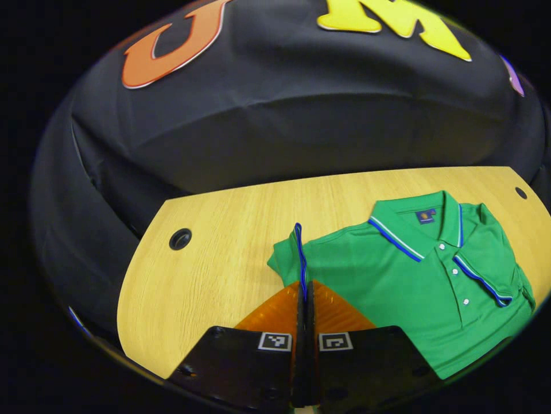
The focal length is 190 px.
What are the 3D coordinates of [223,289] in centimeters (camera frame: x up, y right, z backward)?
(-11.7, -7.1, -20.8)

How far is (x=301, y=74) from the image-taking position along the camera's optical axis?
0.215 metres

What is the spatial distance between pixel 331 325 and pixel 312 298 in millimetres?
34

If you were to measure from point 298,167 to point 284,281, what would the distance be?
0.808 ft

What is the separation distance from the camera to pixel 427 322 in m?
0.099

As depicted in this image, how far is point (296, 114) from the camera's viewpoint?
0.269 metres

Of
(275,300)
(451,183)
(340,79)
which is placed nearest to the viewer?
(275,300)

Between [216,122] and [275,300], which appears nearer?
[275,300]

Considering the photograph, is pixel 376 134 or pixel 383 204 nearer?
pixel 383 204

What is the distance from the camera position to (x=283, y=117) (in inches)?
10.81

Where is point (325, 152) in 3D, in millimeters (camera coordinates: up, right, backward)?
(116, 90, -319)

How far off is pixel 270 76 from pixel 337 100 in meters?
0.118

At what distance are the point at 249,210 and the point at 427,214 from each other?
29.7 cm

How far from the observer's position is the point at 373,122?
0.842ft

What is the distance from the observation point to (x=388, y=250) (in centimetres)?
19.0

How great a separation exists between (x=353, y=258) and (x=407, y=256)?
0.071m

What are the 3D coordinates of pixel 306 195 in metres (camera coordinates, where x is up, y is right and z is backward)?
(0.022, 0.054, -0.317)

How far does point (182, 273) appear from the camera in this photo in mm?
239

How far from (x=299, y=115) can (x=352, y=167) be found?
0.513 feet

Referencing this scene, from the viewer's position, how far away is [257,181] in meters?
0.385

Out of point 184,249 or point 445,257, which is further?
point 184,249

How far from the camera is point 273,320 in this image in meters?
0.084

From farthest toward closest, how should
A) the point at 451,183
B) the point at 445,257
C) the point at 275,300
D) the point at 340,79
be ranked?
the point at 451,183 > the point at 340,79 > the point at 445,257 > the point at 275,300
